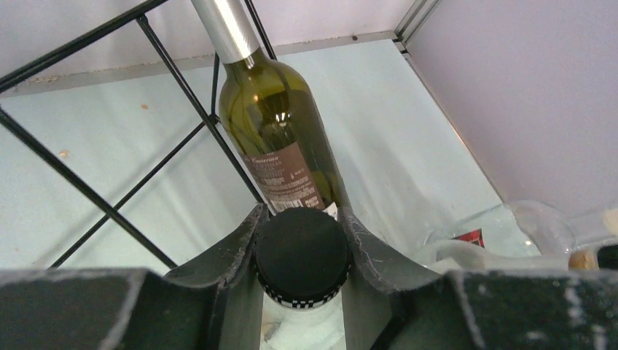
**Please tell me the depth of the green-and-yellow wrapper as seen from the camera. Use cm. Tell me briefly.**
I don't see any green-and-yellow wrapper in this image.

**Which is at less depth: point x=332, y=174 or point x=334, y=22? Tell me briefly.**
The nearer one is point x=332, y=174.

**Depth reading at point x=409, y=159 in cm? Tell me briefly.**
I'd estimate 48.6 cm.

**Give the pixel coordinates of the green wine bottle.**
x=273, y=117

